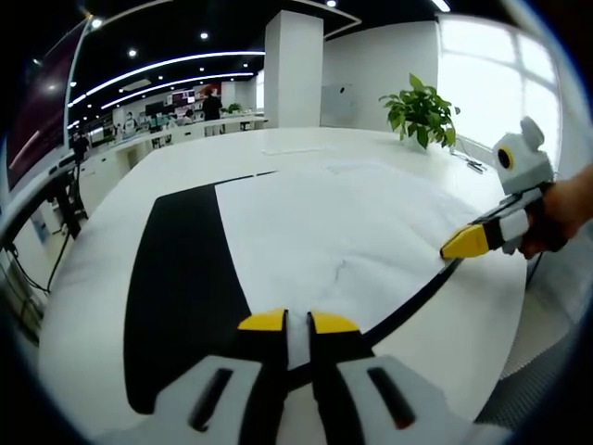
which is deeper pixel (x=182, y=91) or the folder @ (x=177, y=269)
The more distant is pixel (x=182, y=91).
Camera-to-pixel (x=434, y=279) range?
That's 0.14 meters.
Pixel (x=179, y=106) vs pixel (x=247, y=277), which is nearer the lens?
Pretty sure it's pixel (x=247, y=277).
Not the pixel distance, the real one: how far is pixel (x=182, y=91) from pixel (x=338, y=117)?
That's roughly 3.86 meters.
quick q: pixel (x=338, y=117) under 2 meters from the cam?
no
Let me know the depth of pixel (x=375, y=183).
Looks like 0.30 meters.
